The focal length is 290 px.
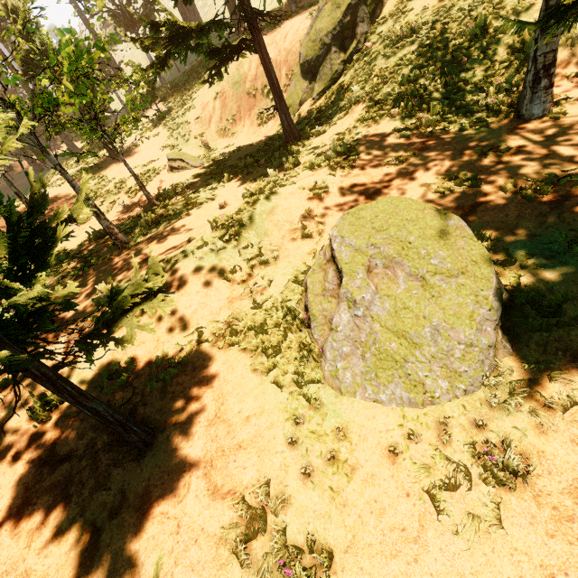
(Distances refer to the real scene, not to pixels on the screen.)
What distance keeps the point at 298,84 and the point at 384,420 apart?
56.5ft

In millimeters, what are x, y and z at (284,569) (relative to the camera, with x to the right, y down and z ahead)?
(-44, 2481, 2557)

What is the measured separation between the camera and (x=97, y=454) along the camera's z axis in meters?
4.36

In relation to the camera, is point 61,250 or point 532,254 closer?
point 532,254

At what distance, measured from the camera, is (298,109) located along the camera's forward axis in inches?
603

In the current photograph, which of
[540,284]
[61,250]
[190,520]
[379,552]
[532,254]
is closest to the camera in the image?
[379,552]

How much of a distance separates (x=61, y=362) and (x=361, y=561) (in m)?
3.58

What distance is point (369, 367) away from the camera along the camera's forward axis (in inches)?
145

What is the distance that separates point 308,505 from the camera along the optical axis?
2.99 metres

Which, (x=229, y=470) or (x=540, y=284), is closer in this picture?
(x=229, y=470)

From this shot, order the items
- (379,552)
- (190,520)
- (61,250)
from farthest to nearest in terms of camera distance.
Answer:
(61,250) > (190,520) > (379,552)

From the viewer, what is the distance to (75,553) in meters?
3.44

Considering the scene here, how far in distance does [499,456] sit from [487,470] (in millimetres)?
189

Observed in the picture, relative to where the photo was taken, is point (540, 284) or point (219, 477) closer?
point (219, 477)

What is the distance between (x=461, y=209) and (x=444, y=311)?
10.5 feet

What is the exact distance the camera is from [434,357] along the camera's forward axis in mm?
3396

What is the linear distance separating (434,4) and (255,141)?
9437mm

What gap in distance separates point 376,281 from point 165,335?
13.8ft

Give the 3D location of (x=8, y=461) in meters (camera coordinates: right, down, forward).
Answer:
(-4.65, 2.87, 4.80)

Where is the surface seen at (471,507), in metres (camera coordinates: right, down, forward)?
(1.63, 1.95, 2.58)

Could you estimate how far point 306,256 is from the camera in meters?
6.22

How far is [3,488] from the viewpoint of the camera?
4.48m

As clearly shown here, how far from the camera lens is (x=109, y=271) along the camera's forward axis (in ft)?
27.7
